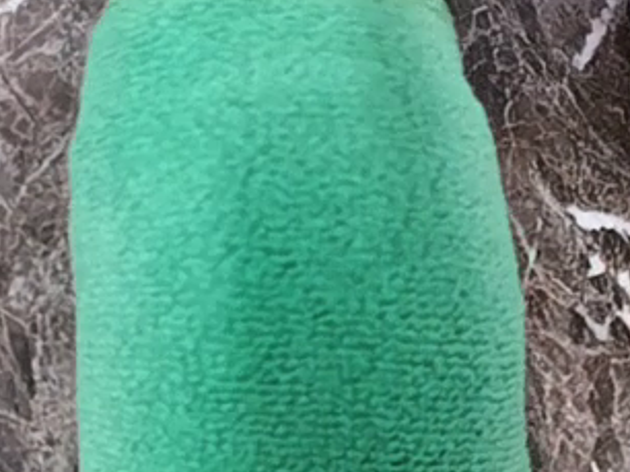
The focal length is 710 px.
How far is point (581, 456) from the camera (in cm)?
15.1
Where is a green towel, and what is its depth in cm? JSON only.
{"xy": [301, 304], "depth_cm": 6.9}
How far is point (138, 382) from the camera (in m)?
0.070
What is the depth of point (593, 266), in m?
0.171
